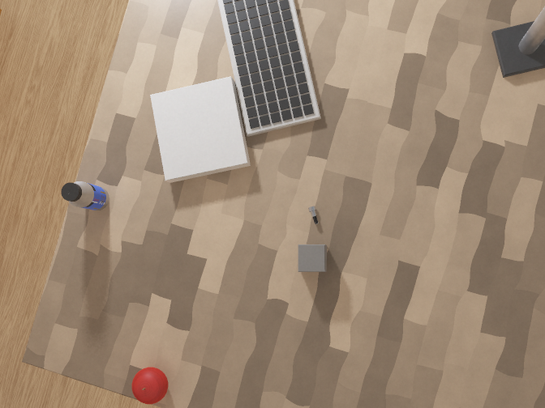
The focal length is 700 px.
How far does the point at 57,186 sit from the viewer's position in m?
2.242

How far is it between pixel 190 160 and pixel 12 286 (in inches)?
51.21

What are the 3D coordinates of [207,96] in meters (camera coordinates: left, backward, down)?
(0.112, -1.191, -0.184)

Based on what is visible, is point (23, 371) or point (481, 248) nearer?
point (481, 248)

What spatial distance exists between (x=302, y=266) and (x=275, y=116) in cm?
26.2

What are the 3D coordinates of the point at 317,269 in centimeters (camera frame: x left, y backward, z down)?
(-7.3, -112.9, 10.7)

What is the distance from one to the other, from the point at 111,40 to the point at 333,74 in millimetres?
1272

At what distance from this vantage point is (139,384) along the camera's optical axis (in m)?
1.141

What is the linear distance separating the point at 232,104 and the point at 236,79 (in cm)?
5.2

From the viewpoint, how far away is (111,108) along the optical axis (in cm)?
124.6

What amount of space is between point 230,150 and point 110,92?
0.840ft

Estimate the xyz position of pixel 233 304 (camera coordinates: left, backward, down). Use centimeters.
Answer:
(6.7, -118.7, 17.2)

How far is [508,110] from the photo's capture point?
45.47 inches

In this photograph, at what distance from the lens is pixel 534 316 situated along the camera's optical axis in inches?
44.15

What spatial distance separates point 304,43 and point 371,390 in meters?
0.599

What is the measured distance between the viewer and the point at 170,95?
3.935ft

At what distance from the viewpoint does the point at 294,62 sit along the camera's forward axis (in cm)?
119.5

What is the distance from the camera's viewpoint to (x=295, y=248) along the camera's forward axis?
46.50 inches

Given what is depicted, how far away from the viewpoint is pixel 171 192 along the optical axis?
121.8 cm
